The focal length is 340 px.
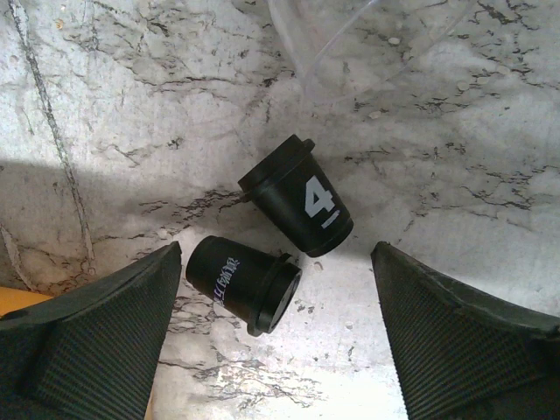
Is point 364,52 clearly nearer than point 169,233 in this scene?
Yes

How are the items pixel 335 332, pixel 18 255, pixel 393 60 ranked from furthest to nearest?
pixel 18 255
pixel 335 332
pixel 393 60

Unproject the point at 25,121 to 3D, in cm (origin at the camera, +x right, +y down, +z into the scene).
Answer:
(-13.1, -4.7, 17.4)

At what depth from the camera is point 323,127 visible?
5.87 inches

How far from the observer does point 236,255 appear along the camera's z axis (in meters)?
0.140

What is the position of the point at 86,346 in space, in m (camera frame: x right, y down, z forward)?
(-0.044, 0.031, 0.077)

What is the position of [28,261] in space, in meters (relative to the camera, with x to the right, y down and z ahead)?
(-0.140, 0.027, 0.187)

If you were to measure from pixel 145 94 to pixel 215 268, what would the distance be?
0.089 m

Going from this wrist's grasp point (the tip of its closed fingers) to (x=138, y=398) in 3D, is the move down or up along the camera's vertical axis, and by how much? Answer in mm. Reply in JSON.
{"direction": "down", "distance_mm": 39}

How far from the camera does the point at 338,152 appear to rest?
0.491 feet

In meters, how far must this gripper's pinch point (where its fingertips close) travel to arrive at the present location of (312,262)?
0.023

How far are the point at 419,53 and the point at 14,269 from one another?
232 mm

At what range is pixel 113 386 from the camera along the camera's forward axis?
0.293ft

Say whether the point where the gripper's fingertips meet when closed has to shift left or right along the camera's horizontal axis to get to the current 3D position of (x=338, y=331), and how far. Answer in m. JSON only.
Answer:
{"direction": "right", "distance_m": 0.032}

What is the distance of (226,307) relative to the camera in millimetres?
140

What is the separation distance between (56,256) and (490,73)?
0.737 ft

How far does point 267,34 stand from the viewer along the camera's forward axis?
0.482ft

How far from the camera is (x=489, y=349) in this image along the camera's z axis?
65 mm

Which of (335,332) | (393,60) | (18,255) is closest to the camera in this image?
(393,60)

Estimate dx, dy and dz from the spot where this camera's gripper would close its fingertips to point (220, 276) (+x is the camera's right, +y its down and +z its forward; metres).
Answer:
(-0.019, 0.008, -0.011)

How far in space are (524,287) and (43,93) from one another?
24.2 centimetres

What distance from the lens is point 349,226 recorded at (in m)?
0.139

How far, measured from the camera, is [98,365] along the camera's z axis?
3.23 inches

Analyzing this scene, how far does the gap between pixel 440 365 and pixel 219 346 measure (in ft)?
0.388

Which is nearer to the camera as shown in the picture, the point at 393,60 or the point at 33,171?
the point at 393,60

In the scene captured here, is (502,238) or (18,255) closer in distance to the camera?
(502,238)

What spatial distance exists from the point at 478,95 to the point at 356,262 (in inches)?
3.34
